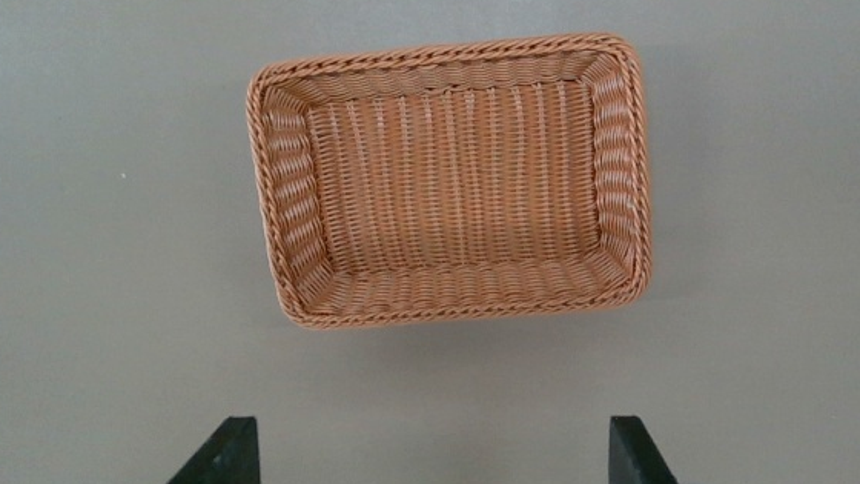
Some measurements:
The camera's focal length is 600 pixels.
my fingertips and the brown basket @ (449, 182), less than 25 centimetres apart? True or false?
False

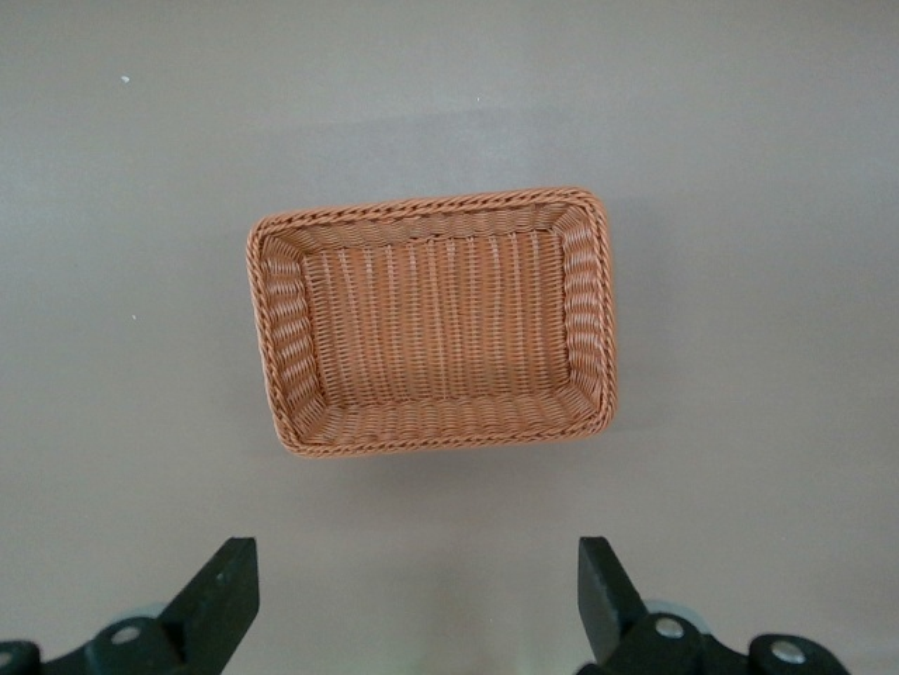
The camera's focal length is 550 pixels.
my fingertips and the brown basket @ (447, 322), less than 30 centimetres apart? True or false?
False

